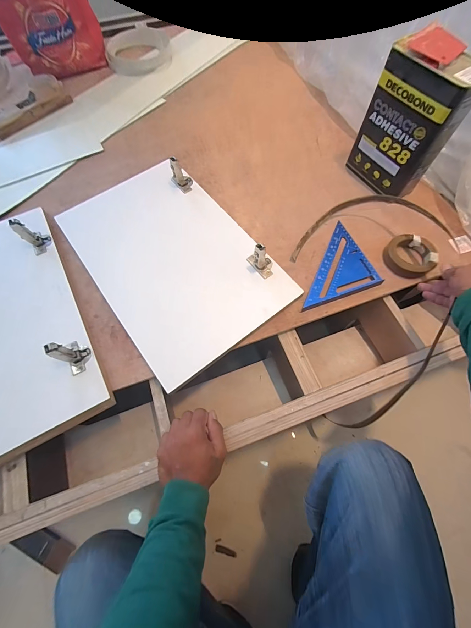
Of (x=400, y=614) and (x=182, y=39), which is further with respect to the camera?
(x=182, y=39)

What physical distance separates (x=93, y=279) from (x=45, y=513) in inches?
15.87

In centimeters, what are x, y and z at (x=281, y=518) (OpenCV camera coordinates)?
(11.2, 50.4, 68.3)

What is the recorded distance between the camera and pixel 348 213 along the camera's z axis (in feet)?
2.201

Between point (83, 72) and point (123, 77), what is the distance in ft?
0.415

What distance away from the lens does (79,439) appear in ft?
1.986

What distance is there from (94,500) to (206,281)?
1.394 feet

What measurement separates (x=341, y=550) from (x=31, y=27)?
132.6 cm

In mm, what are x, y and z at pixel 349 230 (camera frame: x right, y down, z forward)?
(267, -195, 650)

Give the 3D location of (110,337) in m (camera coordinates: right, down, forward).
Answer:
(-0.241, 0.045, 0.537)

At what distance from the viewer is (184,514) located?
1.212 feet

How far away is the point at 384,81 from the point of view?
0.535 metres

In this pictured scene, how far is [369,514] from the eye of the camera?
36.0 centimetres

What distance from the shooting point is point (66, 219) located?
2.029ft

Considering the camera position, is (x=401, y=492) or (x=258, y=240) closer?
(x=401, y=492)

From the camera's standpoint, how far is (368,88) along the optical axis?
687 mm

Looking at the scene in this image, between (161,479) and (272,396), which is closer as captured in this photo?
(161,479)

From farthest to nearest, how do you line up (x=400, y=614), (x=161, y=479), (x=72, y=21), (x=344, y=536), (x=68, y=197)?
(x=72, y=21) → (x=68, y=197) → (x=161, y=479) → (x=344, y=536) → (x=400, y=614)

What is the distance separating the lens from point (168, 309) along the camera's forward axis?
0.588 m

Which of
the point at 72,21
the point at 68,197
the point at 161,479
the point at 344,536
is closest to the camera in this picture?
the point at 344,536

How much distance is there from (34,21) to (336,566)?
1.337 m

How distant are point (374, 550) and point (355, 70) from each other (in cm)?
98.3

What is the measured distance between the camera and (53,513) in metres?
0.432
